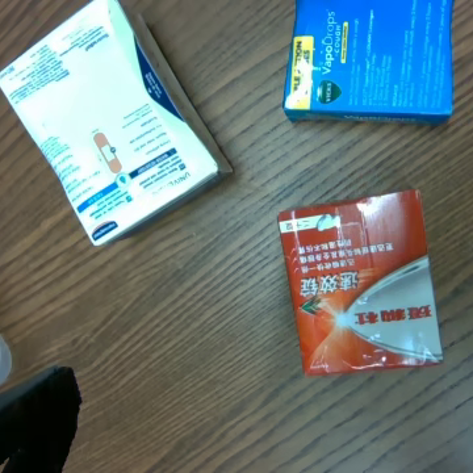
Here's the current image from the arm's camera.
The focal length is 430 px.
Query: Are the fingers to the right of the blue box at (371, 70)? Write 1 for yes and 0 for no.
Result: 0
Query: In the picture, do the jaws of the gripper sit to the left or to the right of the red box at (352, 242)?
Result: left
Query: Quick question: up or down in the image to get the gripper closer to the blue box at (371, 70)?
Result: up
